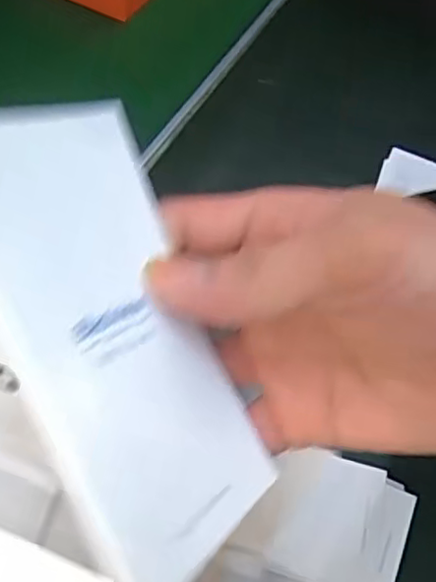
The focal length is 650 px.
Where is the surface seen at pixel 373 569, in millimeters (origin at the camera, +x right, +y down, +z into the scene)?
(79, 141, 337)

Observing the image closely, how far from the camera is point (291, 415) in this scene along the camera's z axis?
20.3 centimetres

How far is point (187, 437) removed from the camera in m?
0.177

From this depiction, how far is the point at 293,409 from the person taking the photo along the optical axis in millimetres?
203

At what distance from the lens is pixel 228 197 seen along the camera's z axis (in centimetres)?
20.6

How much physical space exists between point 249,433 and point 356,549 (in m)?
0.180

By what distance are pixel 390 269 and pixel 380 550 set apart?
0.730ft

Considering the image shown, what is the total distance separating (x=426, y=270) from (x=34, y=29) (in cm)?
60.1

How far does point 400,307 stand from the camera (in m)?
0.172

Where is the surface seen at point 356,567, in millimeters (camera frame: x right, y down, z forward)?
(70, 140, 336)

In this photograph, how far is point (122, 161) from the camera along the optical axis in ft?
0.604

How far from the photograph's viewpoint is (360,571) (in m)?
0.336

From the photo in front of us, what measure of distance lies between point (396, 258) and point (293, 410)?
0.198 ft

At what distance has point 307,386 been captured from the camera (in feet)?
0.667

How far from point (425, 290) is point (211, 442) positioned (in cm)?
7.1

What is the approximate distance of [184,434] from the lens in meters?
0.177

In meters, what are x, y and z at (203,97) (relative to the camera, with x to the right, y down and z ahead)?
(-0.012, -0.162, 0.542)

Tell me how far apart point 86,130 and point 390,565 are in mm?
274
